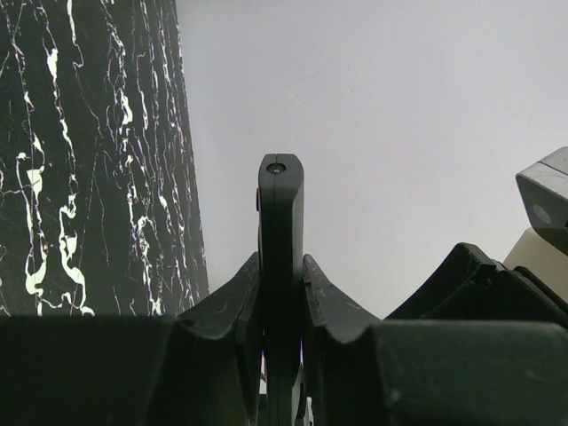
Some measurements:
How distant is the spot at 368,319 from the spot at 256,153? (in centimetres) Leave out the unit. 68.7
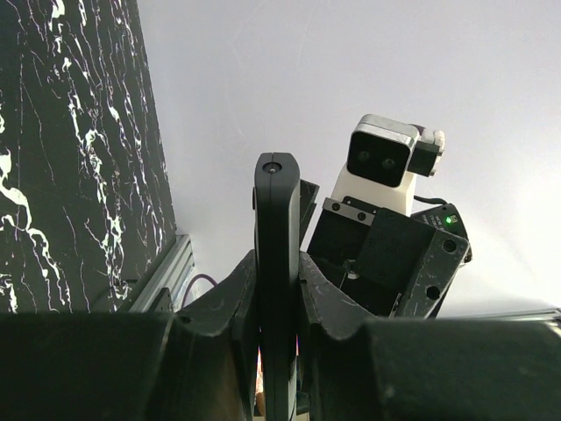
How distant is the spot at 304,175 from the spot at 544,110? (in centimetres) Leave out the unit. 52.3
